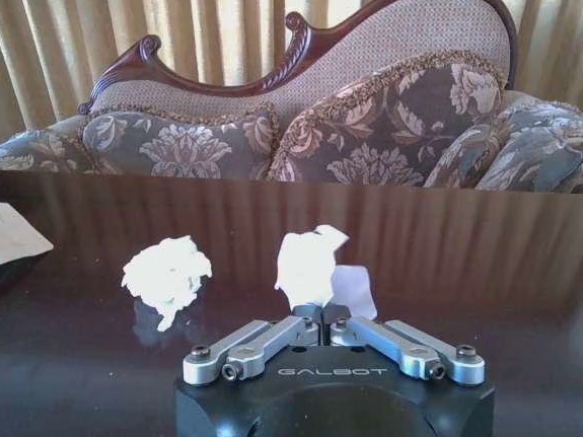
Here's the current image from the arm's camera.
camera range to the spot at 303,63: 150.2cm
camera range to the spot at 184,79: 157.9cm
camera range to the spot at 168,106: 151.5cm
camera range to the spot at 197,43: 201.3cm
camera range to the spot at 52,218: 37.8cm
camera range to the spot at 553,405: 19.8cm
